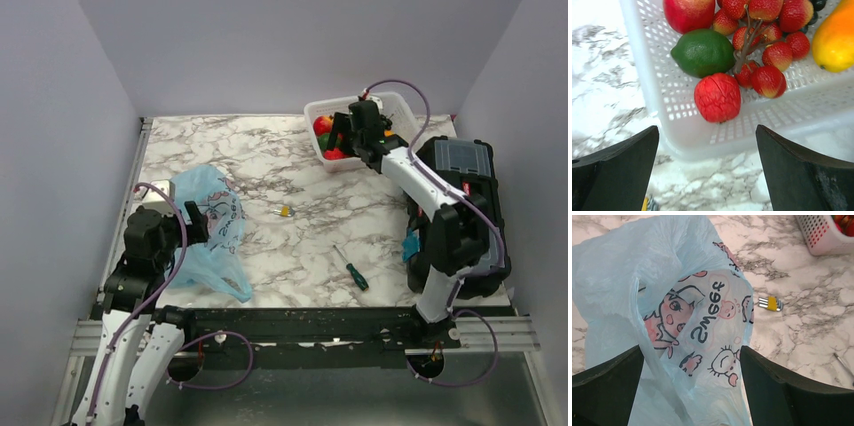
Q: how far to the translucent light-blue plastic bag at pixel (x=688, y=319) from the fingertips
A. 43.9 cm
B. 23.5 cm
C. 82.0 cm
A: B.
